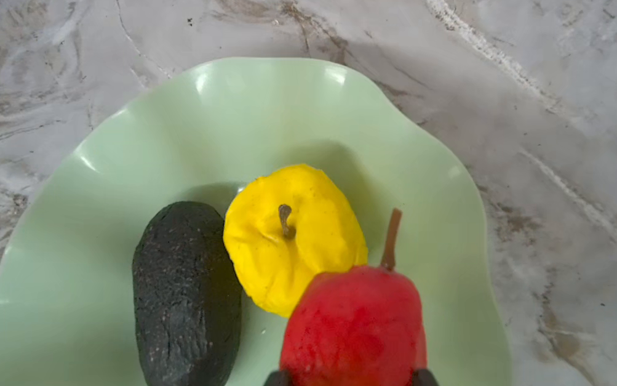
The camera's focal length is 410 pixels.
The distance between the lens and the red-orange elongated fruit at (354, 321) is 9 centimetres.
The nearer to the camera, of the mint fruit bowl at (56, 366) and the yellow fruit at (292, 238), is the yellow fruit.
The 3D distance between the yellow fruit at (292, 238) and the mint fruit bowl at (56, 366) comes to 13 centimetres.
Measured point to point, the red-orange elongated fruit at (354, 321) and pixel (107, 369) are 18 centimetres apart.
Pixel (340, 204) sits 18 centimetres from the camera.
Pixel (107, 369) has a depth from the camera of 22 centimetres.
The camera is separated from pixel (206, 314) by 20 centimetres.
